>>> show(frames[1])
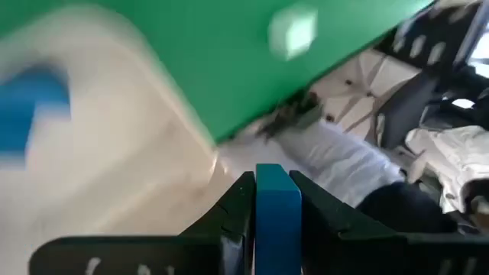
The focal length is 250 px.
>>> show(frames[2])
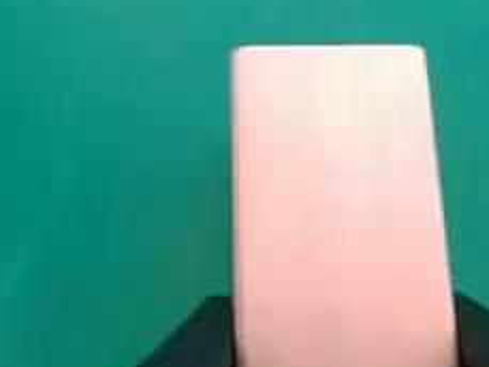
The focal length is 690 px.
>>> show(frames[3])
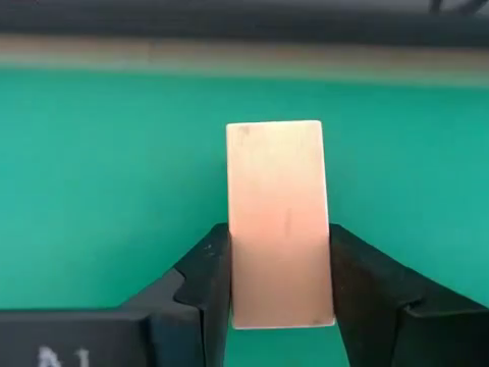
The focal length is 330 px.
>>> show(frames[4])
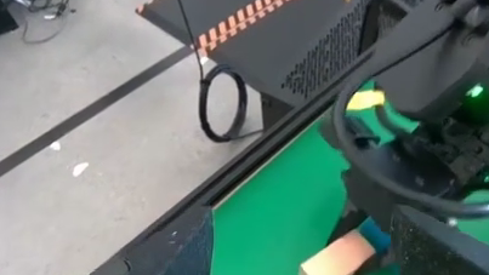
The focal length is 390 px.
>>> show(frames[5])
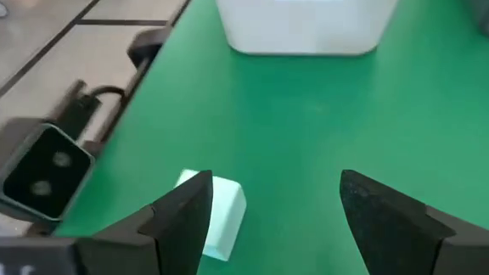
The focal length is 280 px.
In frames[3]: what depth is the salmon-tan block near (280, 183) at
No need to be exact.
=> Its depth is about 97 millimeters.
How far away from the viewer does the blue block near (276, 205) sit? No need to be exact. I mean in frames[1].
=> 74 millimeters or so.
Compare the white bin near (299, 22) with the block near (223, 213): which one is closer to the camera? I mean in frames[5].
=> Pretty sure it's the block.
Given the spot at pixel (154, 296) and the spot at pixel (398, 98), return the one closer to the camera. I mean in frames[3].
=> The spot at pixel (154, 296), by the look of it.
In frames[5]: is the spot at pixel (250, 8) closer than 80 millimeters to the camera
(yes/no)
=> No
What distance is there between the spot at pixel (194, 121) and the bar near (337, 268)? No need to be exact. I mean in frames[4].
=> I'd say 1330 millimeters.
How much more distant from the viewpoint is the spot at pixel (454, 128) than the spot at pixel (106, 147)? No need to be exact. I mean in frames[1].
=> About 1291 millimeters.
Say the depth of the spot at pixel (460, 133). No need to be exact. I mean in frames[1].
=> The depth is 1485 millimeters.
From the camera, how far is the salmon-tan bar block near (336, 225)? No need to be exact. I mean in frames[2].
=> It's 94 millimeters away.
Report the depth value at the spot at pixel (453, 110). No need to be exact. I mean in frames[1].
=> 1627 millimeters, roughly.
